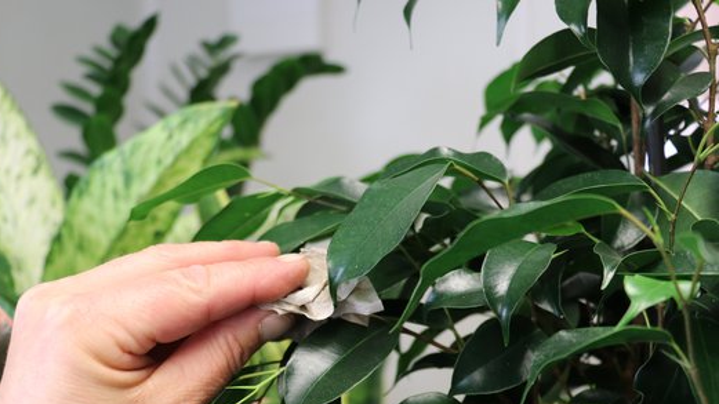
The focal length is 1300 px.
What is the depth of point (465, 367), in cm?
54.9
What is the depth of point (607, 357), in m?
0.627
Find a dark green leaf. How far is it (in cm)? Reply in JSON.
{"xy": [504, 233], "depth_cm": 47.0}
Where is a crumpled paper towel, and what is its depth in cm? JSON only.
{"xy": [320, 295], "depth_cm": 55.8}
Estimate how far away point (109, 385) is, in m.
0.556
